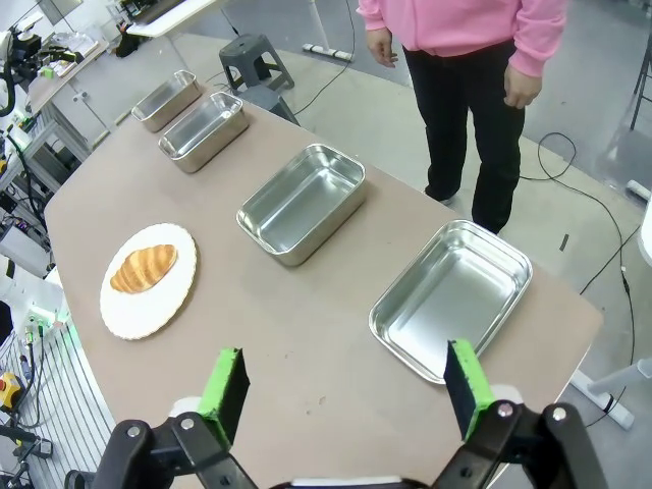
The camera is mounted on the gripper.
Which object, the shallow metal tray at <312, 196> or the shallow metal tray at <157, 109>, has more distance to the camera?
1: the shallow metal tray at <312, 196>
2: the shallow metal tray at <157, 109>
2: the shallow metal tray at <157, 109>
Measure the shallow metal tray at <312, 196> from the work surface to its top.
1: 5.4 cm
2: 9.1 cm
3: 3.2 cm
1: 5.4 cm
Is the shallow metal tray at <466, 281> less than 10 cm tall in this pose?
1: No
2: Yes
2: Yes
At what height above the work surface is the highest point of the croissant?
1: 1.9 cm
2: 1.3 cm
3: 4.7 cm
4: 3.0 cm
3: 4.7 cm
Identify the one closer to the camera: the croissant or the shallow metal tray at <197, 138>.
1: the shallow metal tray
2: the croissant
2: the croissant
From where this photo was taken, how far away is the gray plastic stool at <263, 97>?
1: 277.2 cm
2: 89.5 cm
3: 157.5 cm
3: 157.5 cm
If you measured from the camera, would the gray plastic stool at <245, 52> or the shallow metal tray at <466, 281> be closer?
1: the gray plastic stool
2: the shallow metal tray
2: the shallow metal tray
